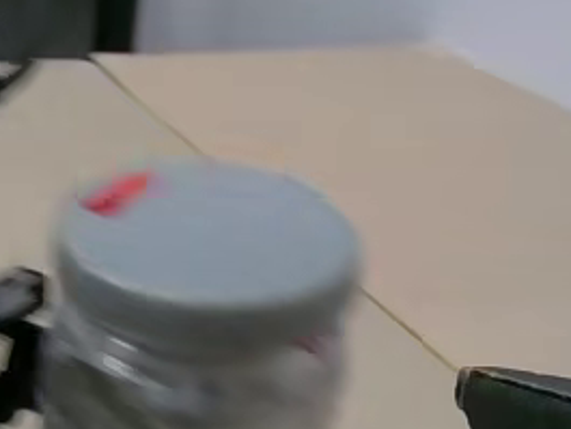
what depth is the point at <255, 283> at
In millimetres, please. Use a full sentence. In this image, the depth of the point at <255, 283> is roughly 142 mm.
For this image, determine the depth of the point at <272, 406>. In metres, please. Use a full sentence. From where the picture was taken, the point at <272, 406> is about 0.147 m away.
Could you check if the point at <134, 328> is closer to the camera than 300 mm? Yes
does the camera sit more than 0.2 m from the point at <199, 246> No
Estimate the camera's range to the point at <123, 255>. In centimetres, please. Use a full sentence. The range from the camera to the point at <123, 255> is 14.3 cm.
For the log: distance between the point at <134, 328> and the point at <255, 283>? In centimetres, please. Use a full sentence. The vector from the point at <134, 328> to the point at <255, 283> has a length of 2.1 cm.
